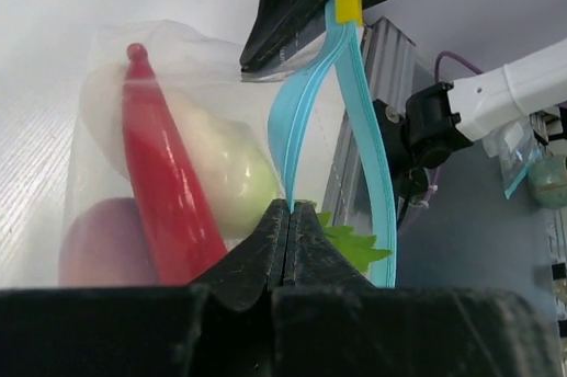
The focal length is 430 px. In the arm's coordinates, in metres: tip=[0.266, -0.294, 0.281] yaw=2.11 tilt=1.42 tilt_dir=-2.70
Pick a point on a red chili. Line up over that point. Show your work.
Red chili: pixel (176, 213)
Where the gripper would land: (113, 314)
Gap right in the picture ≈ -0.020 m (as if seen from straight overhead; perspective puts the point's pixel right of the landing spot)
Gap up in the picture ≈ 0.015 m
Picture right, in the arm's axes = (cos(yaw), sin(yaw)) = (cos(2.11), sin(2.11)) = (-0.513, 0.858)
Picture up, in the arm's axes = (-sin(yaw), cos(yaw)) = (-0.858, -0.513)
Move = gap right · picture right + gap up · picture up = -0.020 · (-0.513, 0.858) + 0.015 · (-0.858, -0.513) = (-0.003, -0.025) m
New position = tip + move = (0.266, -0.294) + (-0.003, -0.025) = (0.263, -0.319) m
Distance to move = √((-0.003)² + (-0.025)²) = 0.025 m
Lined up before moving (within 0.02 m)? 0.025 ≥ 0.02, so no
